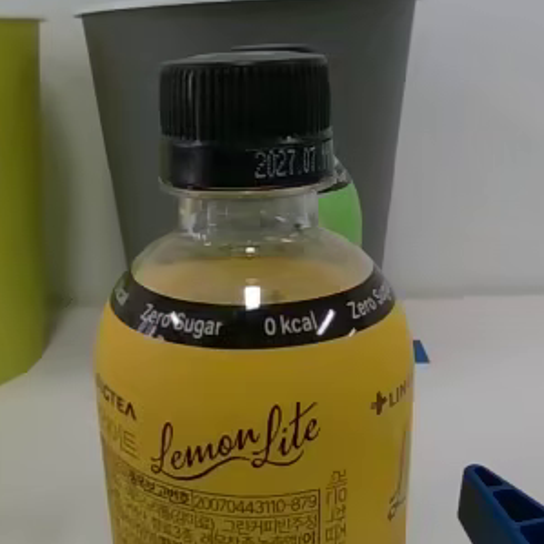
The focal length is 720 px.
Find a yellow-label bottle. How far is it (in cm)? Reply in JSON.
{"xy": [255, 401], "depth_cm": 11.4}
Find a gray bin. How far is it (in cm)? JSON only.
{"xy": [366, 50], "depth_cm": 37.3}
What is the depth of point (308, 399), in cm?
11.4
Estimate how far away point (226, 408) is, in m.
0.115
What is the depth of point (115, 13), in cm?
36.6
